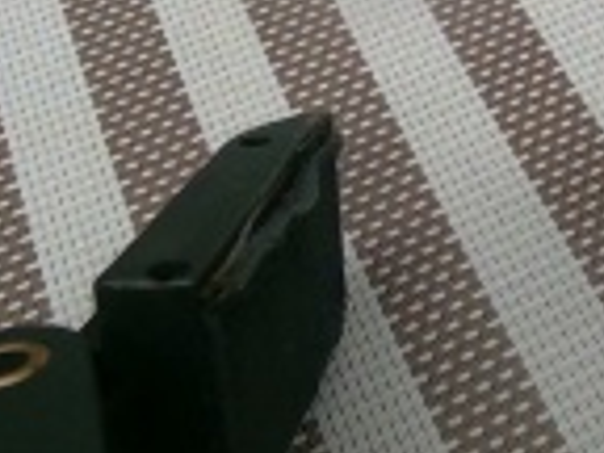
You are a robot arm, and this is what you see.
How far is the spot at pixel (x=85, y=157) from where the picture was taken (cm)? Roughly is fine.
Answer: About 12 cm
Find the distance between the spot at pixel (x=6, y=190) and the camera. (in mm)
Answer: About 124 mm
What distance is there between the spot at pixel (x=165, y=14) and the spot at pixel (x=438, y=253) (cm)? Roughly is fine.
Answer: About 5 cm
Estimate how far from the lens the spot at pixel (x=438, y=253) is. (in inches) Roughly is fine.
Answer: About 4 in
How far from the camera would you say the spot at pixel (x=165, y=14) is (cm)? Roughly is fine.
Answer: About 13 cm
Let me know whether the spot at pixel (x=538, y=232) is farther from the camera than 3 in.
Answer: Yep
